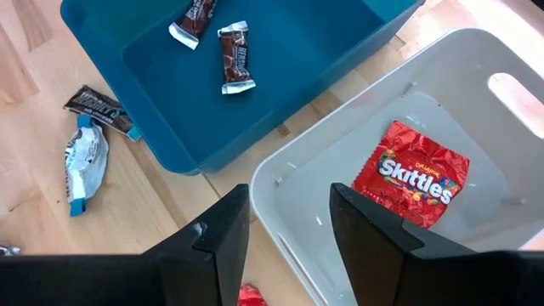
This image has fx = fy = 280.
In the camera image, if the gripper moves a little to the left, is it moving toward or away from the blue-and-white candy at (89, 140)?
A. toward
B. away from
A
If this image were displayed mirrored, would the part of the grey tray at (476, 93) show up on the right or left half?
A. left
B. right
A
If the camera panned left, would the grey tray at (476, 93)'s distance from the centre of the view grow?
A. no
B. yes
B
